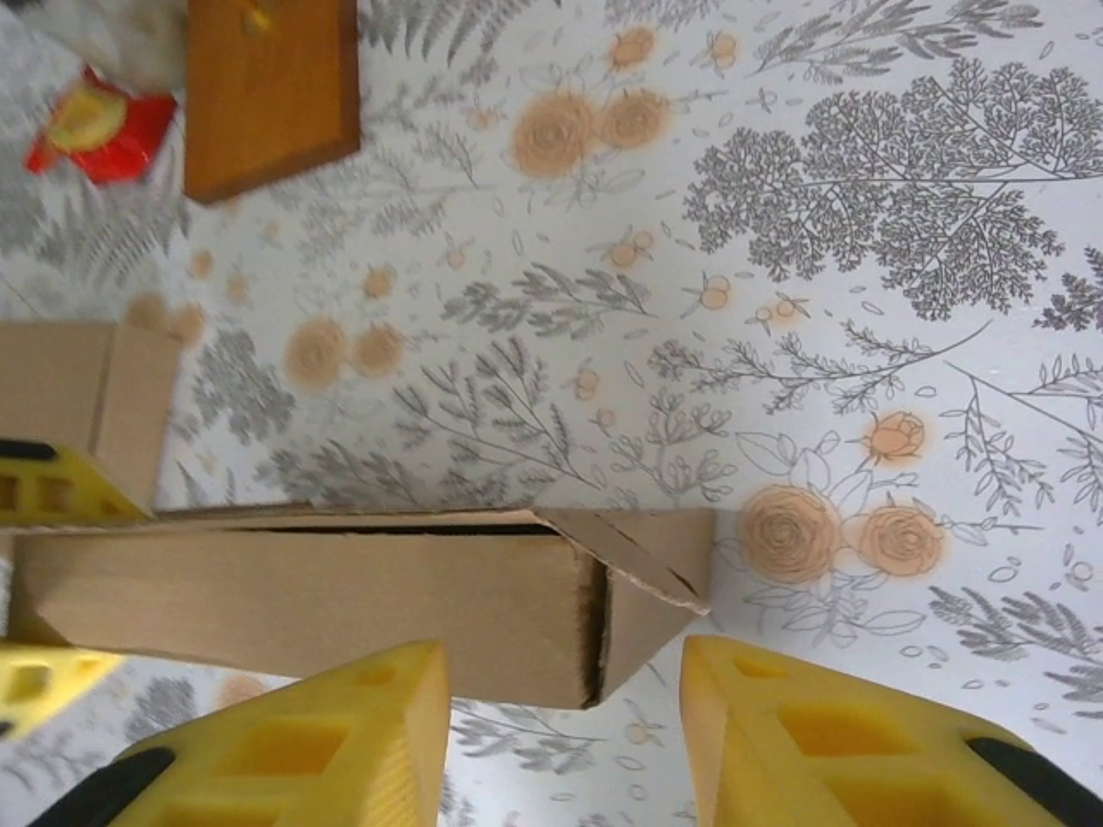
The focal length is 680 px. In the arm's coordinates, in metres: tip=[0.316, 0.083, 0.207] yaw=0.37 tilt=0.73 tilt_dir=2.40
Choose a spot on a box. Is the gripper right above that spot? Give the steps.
Box: pixel (548, 602)
Where the gripper would land: (738, 589)
Error right in the image ~ -0.022 m
Error up in the image ~ 0.005 m
Image right, in the arm's axes = (cos(yaw), sin(yaw)) = (cos(0.37), sin(0.37)) = (0.932, 0.362)
Image up, in the arm's axes = (-sin(yaw), cos(yaw)) = (-0.362, 0.932)
Move = error right * image right + error up * image up = -0.022 * (0.932, 0.362) + 0.005 * (-0.362, 0.932) = (-0.022, -0.003) m
Goal = tip + move = (0.316, 0.083) + (-0.022, -0.003) = (0.294, 0.080) m
Distance to move = sqrt((-0.022)**2 + (-0.003)**2) = 0.022 m
Lined up (within 0.02 m)? 0.022 >= 0.02, so no
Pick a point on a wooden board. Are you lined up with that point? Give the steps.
Wooden board: pixel (273, 93)
Where the gripper would land: (738, 589)
Error right in the image ~ -0.243 m
Error up in the image ~ 0.282 m
Image right, in the arm's axes = (cos(yaw), sin(yaw)) = (cos(0.37), sin(0.37)) = (0.932, 0.362)
Image up, in the arm's axes = (-sin(yaw), cos(yaw)) = (-0.362, 0.932)
Move = error right * image right + error up * image up = -0.243 * (0.932, 0.362) + 0.282 * (-0.362, 0.932) = (-0.329, 0.175) m
Goal = tip + move = (0.316, 0.083) + (-0.329, 0.175) = (-0.013, 0.258) m
Distance to move = sqrt((-0.329)**2 + 0.175**2) = 0.373 m
Lined up (within 0.02 m)? 0.373 >= 0.02, so no
